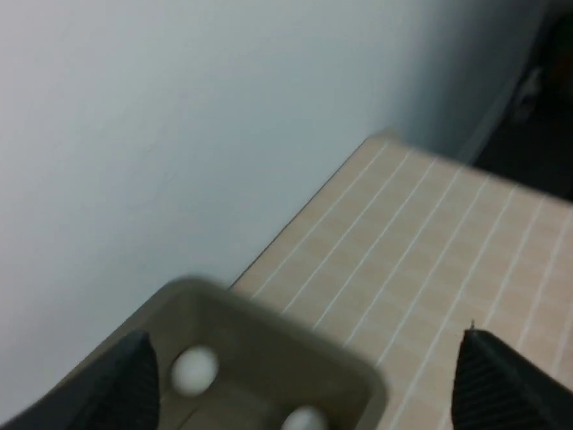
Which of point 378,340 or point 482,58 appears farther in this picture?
point 482,58

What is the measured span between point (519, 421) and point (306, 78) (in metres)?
0.57

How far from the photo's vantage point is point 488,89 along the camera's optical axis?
1.67m

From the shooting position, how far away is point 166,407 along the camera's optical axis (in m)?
0.55

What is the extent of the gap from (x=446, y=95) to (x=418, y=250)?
64.1cm

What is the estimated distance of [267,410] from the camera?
54.7cm

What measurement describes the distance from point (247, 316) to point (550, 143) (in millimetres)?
1835

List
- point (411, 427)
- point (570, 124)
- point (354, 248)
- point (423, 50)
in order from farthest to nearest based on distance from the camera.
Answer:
point (570, 124) → point (423, 50) → point (354, 248) → point (411, 427)

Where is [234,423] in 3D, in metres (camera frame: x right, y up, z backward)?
(-0.048, -0.194, -0.538)

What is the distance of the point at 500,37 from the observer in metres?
1.51

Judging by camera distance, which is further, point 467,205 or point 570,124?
point 570,124

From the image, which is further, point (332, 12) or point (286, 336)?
point (332, 12)

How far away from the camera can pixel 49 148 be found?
14.08 inches

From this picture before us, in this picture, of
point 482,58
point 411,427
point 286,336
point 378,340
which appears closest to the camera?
point 286,336

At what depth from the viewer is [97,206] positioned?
419mm

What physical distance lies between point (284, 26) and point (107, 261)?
0.27 metres

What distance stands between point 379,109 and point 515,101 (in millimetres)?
1423

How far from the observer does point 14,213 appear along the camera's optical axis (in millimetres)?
354

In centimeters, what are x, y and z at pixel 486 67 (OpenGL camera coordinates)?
(52.1, 38.4, -151.7)

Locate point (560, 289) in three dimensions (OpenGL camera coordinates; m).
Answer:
(0.330, -0.090, -0.698)

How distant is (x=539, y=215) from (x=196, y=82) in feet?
1.82

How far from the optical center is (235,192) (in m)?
0.60

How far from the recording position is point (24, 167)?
1.137 ft
